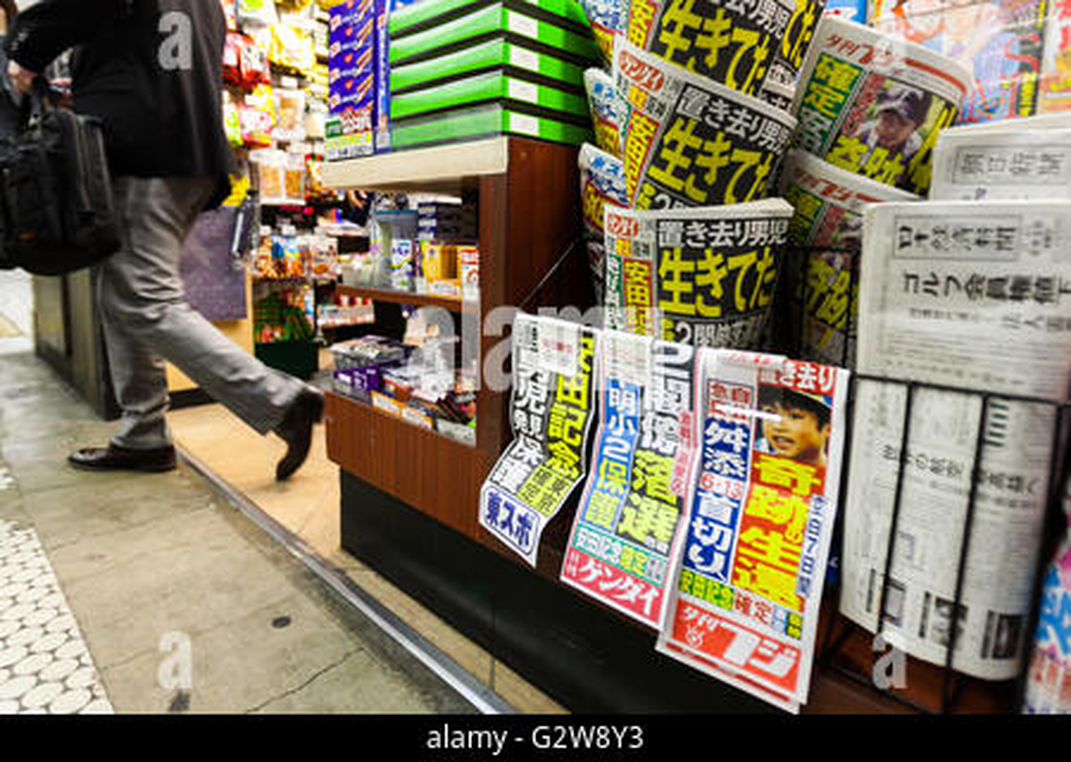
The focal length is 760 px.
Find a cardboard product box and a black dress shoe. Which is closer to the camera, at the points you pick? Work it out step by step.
Cardboard product box: at (486, 127), depth ≈ 114.5 cm
Black dress shoe: at (124, 460), depth ≈ 216.0 cm
Comparison: 114.5 < 216.0
Closer to the camera: cardboard product box
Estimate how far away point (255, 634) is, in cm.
133.5
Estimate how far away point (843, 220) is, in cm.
92.0
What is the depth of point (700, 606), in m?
0.869
